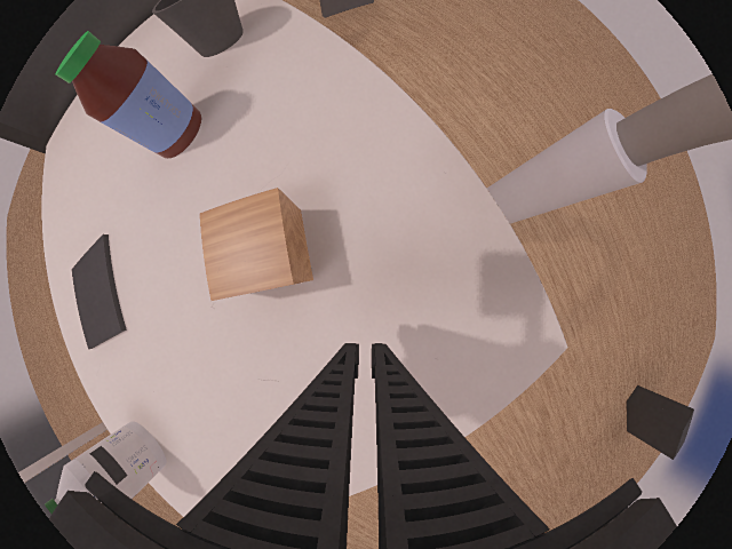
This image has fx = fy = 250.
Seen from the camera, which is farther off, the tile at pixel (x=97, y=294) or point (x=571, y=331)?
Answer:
point (x=571, y=331)
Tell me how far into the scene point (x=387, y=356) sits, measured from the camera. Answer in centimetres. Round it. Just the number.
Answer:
9
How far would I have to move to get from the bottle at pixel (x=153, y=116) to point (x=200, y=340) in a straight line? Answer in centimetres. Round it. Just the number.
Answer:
16
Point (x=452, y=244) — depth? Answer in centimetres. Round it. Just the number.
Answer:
15
